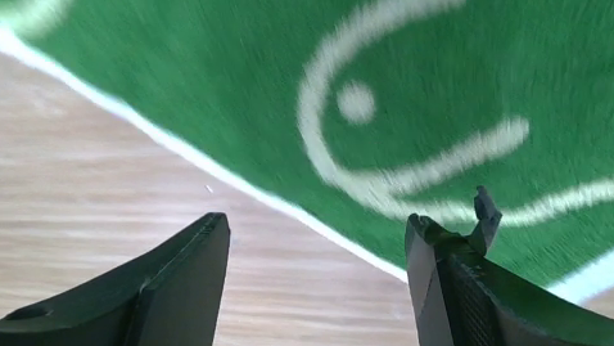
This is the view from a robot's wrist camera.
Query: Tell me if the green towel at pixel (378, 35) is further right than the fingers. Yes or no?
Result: yes
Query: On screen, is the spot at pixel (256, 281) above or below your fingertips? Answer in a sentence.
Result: The spot at pixel (256, 281) appears below the fingertips in the image.
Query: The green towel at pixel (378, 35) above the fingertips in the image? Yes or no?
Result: Yes.
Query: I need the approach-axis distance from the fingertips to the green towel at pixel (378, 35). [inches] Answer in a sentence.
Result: The approach depth from the fingertips to the green towel at pixel (378, 35) is about 1.3 inches.
